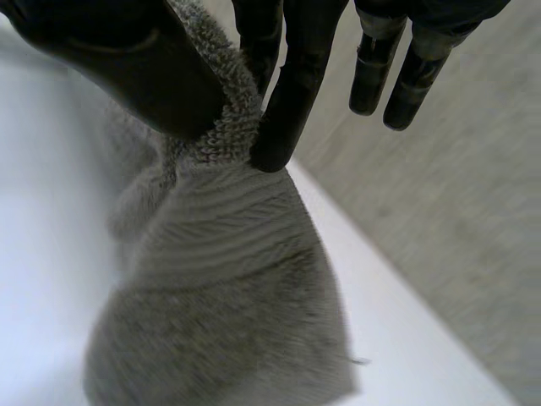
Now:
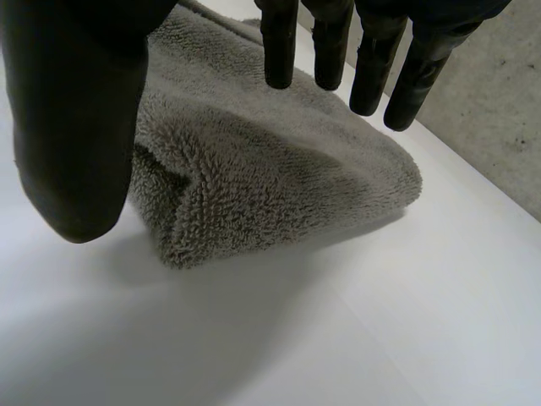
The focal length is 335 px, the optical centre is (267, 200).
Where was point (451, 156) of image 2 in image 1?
[335, 217]
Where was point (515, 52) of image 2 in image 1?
[380, 141]
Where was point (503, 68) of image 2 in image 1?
[373, 152]
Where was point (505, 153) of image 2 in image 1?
[374, 218]
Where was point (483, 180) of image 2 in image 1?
[357, 239]
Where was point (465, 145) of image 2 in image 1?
[347, 208]
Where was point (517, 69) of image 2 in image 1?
[382, 155]
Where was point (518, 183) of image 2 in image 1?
[383, 242]
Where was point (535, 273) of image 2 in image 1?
[378, 320]
